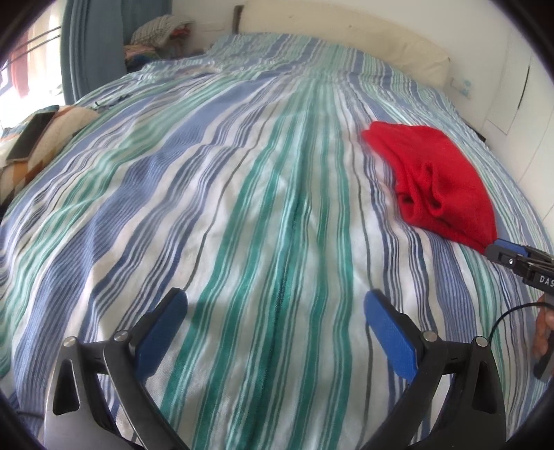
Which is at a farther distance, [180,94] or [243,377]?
[180,94]

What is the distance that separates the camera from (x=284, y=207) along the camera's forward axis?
16.3 cm

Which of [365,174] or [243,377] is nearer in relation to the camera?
[243,377]

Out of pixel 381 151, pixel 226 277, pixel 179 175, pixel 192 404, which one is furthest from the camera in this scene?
pixel 381 151

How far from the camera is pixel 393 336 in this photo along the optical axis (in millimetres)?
71

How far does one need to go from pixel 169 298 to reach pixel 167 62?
1130mm

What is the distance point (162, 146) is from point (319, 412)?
0.934ft

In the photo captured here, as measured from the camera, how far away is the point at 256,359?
0.094 m

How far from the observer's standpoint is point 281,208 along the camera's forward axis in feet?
0.532

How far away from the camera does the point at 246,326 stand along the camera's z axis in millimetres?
106

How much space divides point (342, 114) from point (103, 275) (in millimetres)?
406

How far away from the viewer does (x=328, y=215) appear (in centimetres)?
16.4

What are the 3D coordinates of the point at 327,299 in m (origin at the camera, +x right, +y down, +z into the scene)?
(0.032, 0.041, 0.120)

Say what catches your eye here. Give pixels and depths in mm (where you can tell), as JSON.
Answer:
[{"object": "cream headboard", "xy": [353, 30]}, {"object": "folded red garment", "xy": [440, 180]}, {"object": "phone", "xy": [31, 135]}, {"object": "striped bedsheet", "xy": [242, 207], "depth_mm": 159}]

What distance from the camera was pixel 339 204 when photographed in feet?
0.572

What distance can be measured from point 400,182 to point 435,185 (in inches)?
1.61

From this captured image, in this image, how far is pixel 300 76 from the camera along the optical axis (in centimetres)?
54.7

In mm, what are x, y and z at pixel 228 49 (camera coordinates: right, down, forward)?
(-293, -1167, 979)
